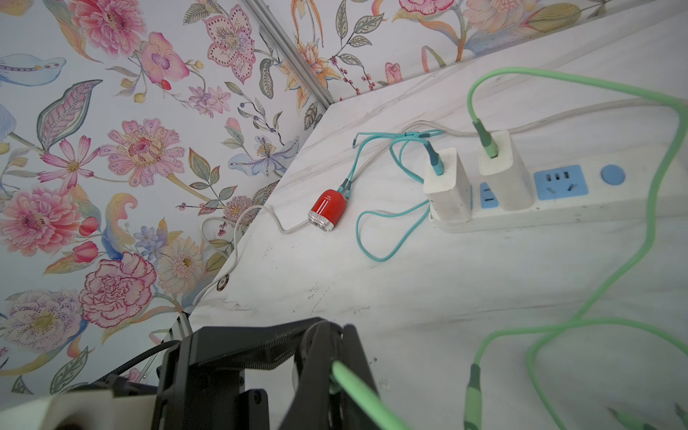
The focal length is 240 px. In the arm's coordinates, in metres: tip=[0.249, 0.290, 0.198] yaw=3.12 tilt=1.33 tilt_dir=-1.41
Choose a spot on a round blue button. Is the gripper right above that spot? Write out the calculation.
Round blue button: at (612, 172)
Where the gripper would land: (471, 413)
Error right in the picture ≈ 0.176 m
Error up in the picture ≈ 0.136 m
Picture right, in the arm's axes = (cos(yaw), sin(yaw)) = (cos(3.12), sin(3.12)) = (-1.000, 0.022)
Picture up, in the arm's axes = (-sin(yaw), cos(yaw)) = (-0.022, -1.000)
Move = error right · picture right + error up · picture up = 0.176 · (-1.000, 0.022) + 0.136 · (-0.022, -1.000) = (-0.179, -0.132) m
Target = tip + move = (0.249, 0.290) + (-0.179, -0.132) = (0.070, 0.158) m
Length of the move = √((-0.179)² + (-0.132)²) = 0.222 m
Lined up (within 0.02 m)? 0.222 ≥ 0.02, so no
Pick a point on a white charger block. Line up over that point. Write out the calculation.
White charger block: at (505, 173)
Where the gripper would land: (471, 413)
Error right in the picture ≈ 0.102 m
Error up in the picture ≈ 0.134 m
Picture right, in the arm's axes = (cos(yaw), sin(yaw)) = (cos(3.12), sin(3.12)) = (-1.000, 0.022)
Picture up, in the arm's axes = (-sin(yaw), cos(yaw)) = (-0.022, -1.000)
Move = error right · picture right + error up · picture up = 0.102 · (-1.000, 0.022) + 0.134 · (-0.022, -1.000) = (-0.105, -0.132) m
Target = tip + move = (0.249, 0.290) + (-0.105, -0.132) = (0.144, 0.158) m
Length of the move = √((-0.105)² + (-0.132)²) = 0.169 m
Lined up before moving (within 0.02 m)? 0.169 ≥ 0.02, so no
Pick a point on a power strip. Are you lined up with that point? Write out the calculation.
Power strip: at (610, 202)
Where the gripper would land: (471, 413)
Error right in the picture ≈ 0.160 m
Error up in the picture ≈ 0.112 m
Picture right, in the arm's axes = (cos(yaw), sin(yaw)) = (cos(3.12), sin(3.12)) = (-1.000, 0.022)
Picture up, in the arm's axes = (-sin(yaw), cos(yaw)) = (-0.022, -1.000)
Move = error right · picture right + error up · picture up = 0.160 · (-1.000, 0.022) + 0.112 · (-0.022, -1.000) = (-0.162, -0.108) m
Target = tip + move = (0.249, 0.290) + (-0.162, -0.108) = (0.087, 0.182) m
Length of the move = √((-0.162)² + (-0.108)²) = 0.195 m
Lined up (within 0.02 m)? 0.195 ≥ 0.02, so no
